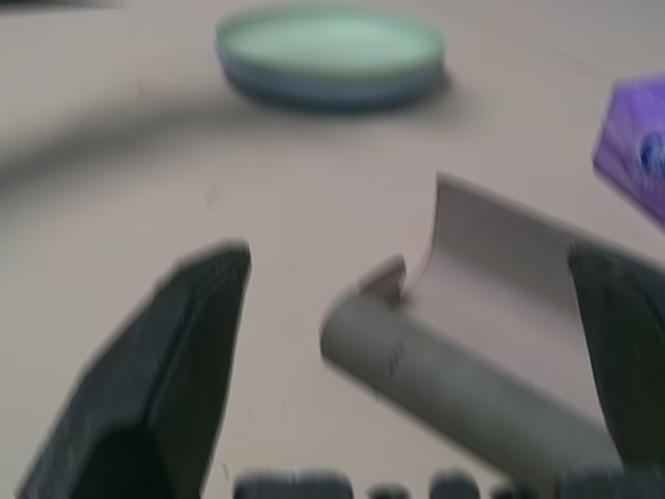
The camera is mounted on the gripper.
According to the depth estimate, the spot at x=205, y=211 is thirteen inches from the camera.
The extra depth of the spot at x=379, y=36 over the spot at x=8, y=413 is thirteen inches.
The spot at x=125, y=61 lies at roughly twenty inches from the camera.
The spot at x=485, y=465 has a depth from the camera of nine inches.
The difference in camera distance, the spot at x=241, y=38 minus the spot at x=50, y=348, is ten inches.
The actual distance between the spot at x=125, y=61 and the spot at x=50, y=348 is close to thirteen inches.
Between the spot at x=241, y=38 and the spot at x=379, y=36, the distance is five inches.
